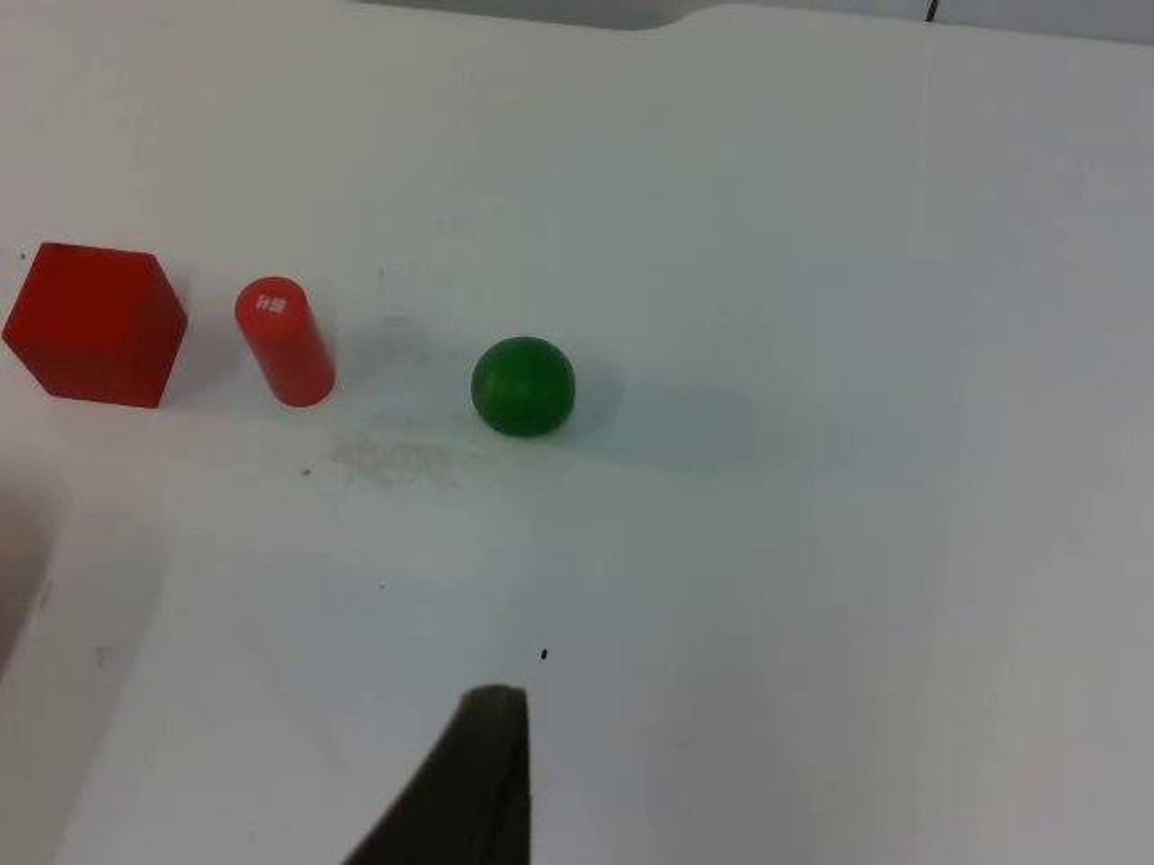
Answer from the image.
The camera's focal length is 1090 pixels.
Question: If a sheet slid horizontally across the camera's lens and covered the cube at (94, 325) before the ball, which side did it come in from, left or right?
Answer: left

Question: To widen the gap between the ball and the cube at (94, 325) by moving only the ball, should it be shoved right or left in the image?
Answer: right

